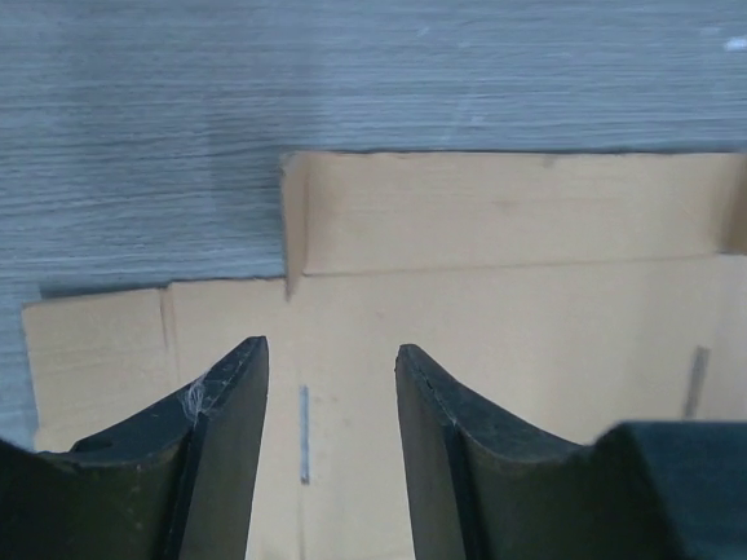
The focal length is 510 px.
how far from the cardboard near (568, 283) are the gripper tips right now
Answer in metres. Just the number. 0.191
